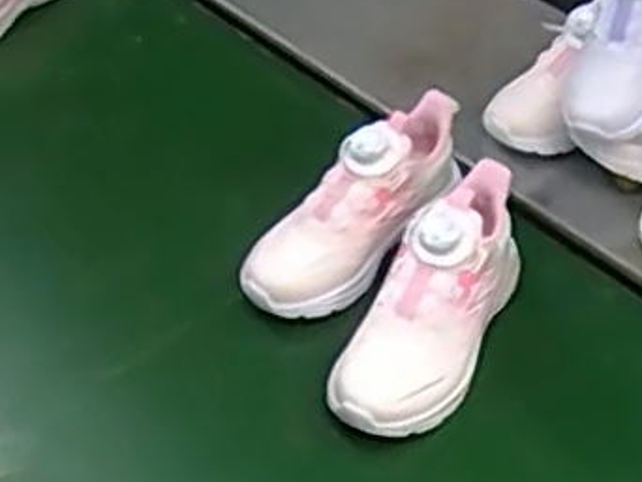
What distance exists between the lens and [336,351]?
2.851ft

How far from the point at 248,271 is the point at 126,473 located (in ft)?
0.583

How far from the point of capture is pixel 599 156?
0.938 metres

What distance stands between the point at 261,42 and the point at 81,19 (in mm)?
191

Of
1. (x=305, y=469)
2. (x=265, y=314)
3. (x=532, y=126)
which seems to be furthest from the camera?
(x=532, y=126)

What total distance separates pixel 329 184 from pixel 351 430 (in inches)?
7.85

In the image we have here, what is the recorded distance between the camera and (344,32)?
148.2 cm

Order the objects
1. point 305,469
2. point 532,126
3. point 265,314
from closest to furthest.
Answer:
point 305,469 < point 265,314 < point 532,126

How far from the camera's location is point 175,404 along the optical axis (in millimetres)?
848

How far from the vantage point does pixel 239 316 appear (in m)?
0.895

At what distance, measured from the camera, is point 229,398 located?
84.7 cm

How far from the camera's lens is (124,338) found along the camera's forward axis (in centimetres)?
88.4

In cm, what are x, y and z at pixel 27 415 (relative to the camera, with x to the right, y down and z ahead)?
(-20.9, 12.4, 84.8)

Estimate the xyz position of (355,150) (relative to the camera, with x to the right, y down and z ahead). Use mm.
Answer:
(27, -70, 907)

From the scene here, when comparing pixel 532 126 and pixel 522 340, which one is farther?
pixel 532 126

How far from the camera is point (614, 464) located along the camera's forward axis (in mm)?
819

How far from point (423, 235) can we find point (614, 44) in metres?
0.224

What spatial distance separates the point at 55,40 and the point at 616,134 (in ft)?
2.009

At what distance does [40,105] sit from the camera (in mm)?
1131

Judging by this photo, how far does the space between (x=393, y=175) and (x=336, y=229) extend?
0.199 feet

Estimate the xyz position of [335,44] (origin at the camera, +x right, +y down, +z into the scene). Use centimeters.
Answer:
(1.8, -25.1, 148.4)

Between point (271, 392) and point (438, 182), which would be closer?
point (271, 392)
